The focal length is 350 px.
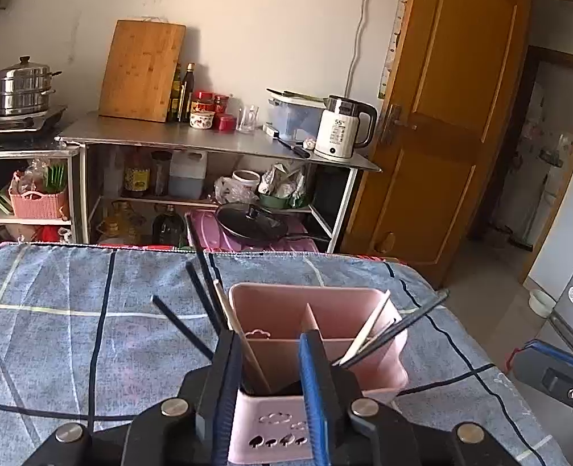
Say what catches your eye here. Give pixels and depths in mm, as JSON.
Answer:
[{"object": "pink utensil holder", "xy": [334, 342], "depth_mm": 280}, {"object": "steel kitchen table", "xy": [215, 137], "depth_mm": 1301}, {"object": "wooden door", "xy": [442, 91], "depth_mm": 1391}, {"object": "blue checked cloth", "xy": [50, 353], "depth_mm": 312}]

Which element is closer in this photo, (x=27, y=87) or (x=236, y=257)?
(x=236, y=257)

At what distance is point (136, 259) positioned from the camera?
20.00 inches

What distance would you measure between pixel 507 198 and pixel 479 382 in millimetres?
3392

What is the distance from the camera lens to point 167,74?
1313 mm

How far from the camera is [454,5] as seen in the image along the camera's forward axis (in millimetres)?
1189

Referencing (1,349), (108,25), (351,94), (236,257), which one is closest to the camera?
(1,349)

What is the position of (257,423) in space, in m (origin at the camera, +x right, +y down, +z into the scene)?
(-0.022, 0.149, 0.245)

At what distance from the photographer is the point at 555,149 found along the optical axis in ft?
9.743

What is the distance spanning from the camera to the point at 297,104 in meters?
1.382

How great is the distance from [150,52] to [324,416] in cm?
155.2

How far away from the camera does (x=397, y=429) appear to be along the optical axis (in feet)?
0.225

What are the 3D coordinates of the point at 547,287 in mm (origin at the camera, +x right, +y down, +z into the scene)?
(2137, 407, 2252)

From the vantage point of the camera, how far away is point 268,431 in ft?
0.837

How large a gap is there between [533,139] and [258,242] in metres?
3.289

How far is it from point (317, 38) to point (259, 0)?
0.334m

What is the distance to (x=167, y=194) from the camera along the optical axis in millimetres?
1503

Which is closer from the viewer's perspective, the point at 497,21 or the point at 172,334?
the point at 172,334
